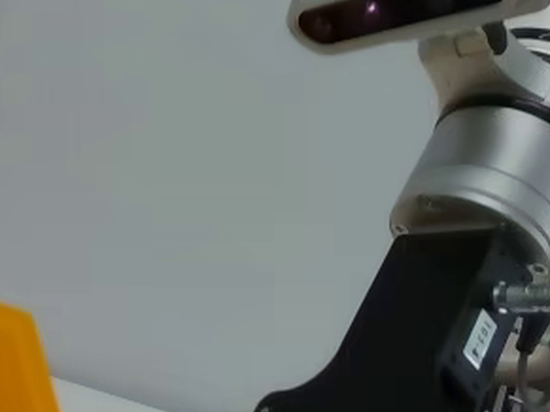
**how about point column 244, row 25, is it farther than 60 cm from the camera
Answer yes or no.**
yes

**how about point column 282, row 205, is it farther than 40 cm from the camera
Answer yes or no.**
yes

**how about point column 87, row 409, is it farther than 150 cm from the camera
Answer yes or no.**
no

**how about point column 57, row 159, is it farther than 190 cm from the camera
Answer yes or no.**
no

